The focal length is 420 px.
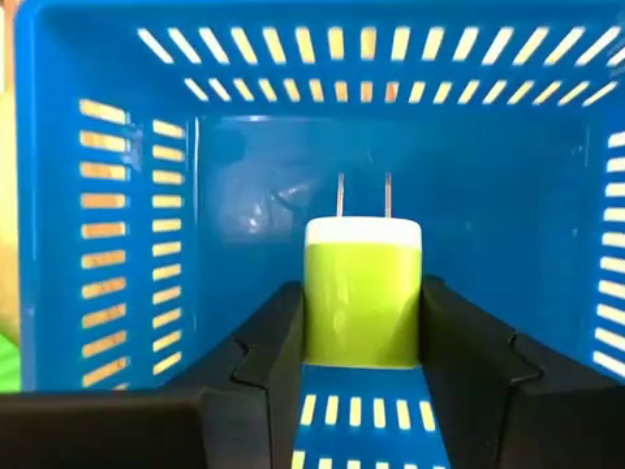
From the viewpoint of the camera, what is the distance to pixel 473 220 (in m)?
0.130

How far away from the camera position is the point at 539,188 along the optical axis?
0.415 feet

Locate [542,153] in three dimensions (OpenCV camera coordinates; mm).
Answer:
(70, -25, 125)

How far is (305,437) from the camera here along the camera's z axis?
13.7cm

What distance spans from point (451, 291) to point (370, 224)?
24 mm

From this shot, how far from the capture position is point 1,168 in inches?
5.96

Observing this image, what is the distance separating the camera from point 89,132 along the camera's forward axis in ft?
0.322

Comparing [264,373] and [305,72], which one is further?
[305,72]

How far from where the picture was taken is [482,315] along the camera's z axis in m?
0.082

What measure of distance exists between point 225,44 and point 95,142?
0.038m

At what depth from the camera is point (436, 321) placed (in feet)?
0.280

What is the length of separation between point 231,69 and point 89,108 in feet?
0.112

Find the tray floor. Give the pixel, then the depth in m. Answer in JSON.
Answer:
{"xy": [240, 196], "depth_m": 0.138}

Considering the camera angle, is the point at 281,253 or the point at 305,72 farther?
the point at 281,253

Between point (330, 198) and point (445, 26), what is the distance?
2.46 inches

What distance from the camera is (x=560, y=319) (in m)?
0.128

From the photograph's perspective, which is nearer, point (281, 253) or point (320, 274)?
point (320, 274)

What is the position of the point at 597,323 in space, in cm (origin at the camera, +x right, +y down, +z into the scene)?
(8.6, 2.7, 12.3)

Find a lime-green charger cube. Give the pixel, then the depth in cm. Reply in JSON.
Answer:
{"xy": [362, 298], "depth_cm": 9.7}
